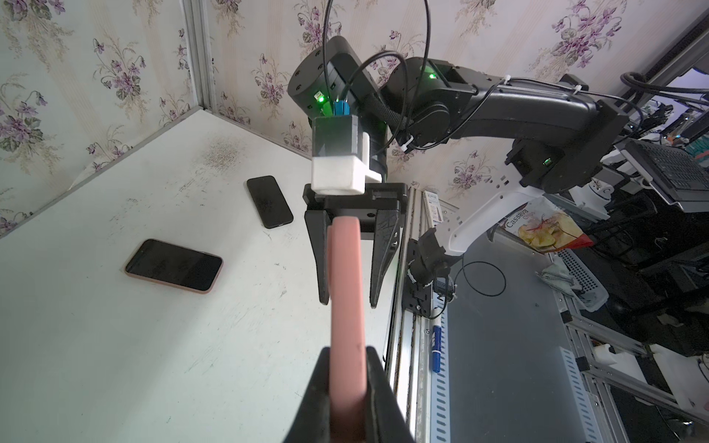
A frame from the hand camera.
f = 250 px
sensor-to-pink phone case at [344, 288] distance	8.4 cm
estimated 3D distance, the cased spare phone at [174, 265] to the pink phone case at [344, 288]	51.7 cm
sensor-to-cased spare phone at [174, 265] distance	47.5 cm
distance from point [310, 315] to point [74, 110]	61.7 cm
